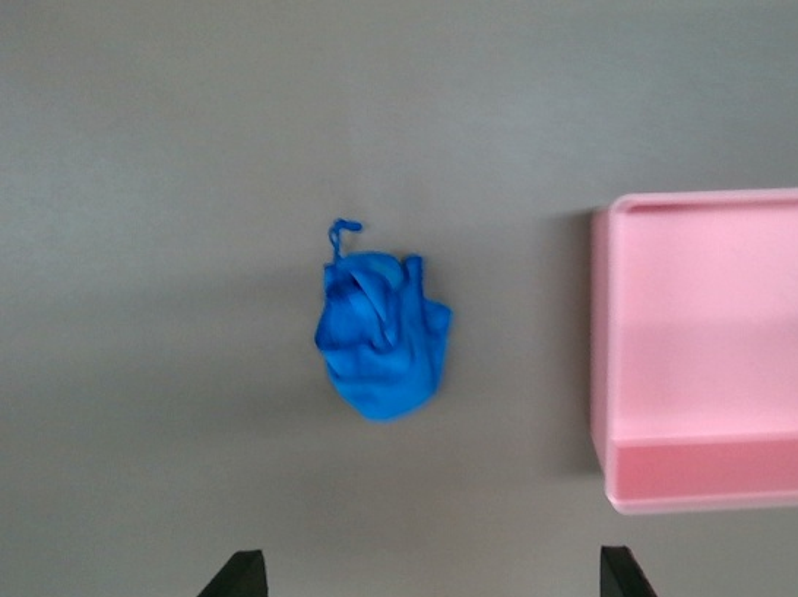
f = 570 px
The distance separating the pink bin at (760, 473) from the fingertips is 16.2 in.
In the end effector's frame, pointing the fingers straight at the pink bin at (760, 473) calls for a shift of 10.3 in to the right and 3.2 in down.
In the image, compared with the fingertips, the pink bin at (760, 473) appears higher.
